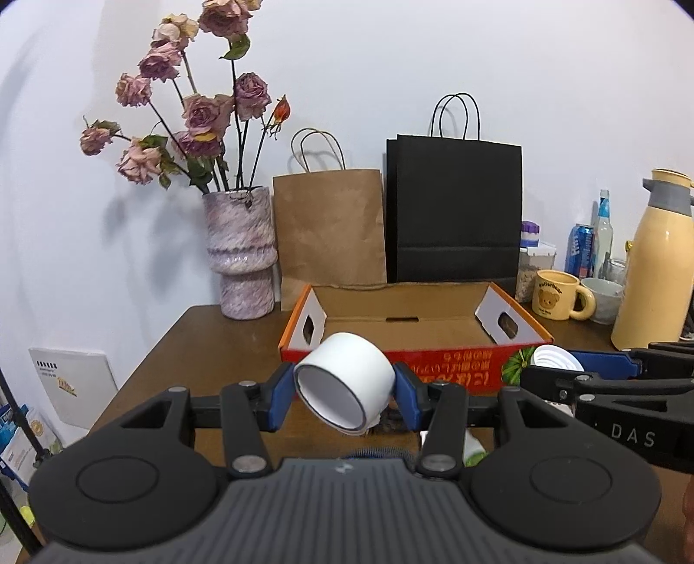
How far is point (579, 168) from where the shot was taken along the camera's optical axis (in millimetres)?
630

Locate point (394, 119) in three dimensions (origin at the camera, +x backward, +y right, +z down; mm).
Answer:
(-588, 99, -344)

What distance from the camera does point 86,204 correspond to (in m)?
0.59

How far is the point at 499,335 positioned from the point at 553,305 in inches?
7.07

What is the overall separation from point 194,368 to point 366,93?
59.3 cm

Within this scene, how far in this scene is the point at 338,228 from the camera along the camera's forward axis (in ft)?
1.94

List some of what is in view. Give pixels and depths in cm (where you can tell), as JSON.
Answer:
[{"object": "brown paper bag", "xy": [330, 226], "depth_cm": 59.1}, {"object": "cream thermos", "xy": [651, 269]}, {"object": "yellow bear mug", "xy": [558, 295], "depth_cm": 52.2}, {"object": "open red cardboard box", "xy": [434, 369], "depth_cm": 34.5}, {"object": "black paper bag", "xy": [453, 208], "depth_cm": 54.6}]

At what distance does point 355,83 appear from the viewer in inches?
21.97

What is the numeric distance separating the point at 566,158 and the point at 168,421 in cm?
89.1

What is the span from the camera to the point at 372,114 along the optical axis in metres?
0.58

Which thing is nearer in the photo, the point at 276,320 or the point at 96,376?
the point at 276,320

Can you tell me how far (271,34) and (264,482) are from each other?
29.16 inches

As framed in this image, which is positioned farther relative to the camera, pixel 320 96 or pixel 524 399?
pixel 320 96

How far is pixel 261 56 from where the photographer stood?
0.52 metres

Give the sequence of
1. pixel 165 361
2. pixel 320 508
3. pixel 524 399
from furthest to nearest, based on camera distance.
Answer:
pixel 165 361 → pixel 524 399 → pixel 320 508

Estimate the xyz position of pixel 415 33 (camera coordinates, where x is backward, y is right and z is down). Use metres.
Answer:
(-0.517, 0.150, -0.546)

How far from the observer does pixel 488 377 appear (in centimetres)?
35.0

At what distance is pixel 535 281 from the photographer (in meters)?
0.58
